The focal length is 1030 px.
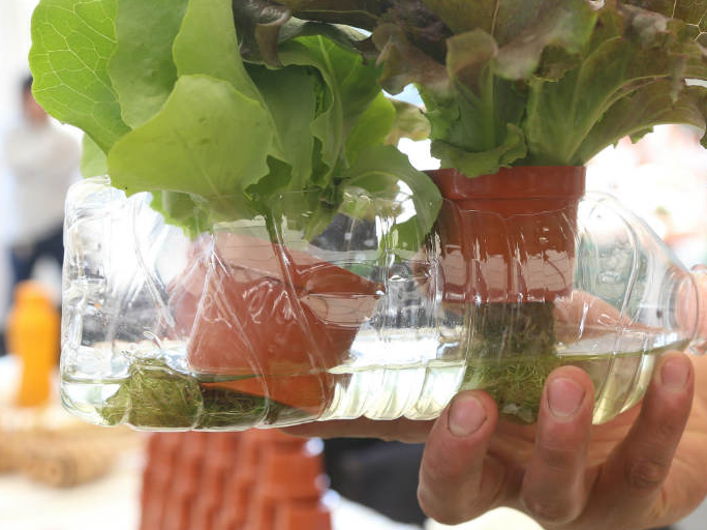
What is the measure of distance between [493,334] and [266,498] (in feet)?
2.00

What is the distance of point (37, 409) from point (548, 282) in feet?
4.80

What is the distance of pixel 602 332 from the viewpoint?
557mm

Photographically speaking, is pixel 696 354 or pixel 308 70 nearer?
pixel 308 70

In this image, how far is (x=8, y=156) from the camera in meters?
4.39

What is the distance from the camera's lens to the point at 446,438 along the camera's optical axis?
1.79 feet

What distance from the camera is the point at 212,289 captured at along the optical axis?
52cm

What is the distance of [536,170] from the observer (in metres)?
0.52

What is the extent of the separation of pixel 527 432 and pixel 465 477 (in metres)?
0.07

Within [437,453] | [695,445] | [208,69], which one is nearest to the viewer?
[208,69]

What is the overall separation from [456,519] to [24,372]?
138 cm

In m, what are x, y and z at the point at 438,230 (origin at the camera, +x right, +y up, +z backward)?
(0.04, 0.02, -0.54)

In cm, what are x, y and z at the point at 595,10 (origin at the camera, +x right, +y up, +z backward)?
(11, 11, -45)

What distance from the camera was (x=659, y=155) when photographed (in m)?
3.02

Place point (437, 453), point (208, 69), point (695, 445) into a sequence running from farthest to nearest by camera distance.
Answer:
point (695, 445) > point (437, 453) > point (208, 69)

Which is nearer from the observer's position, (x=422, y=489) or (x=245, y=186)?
(x=245, y=186)

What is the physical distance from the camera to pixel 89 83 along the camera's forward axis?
52cm

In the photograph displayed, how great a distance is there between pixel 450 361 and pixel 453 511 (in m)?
0.12

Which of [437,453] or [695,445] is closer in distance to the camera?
[437,453]

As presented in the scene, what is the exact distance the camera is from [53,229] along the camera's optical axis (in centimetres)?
454

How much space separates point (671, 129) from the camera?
3.54m

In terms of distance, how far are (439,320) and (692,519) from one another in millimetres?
2704

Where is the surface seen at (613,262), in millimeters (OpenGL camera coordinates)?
(146, 1, -572)
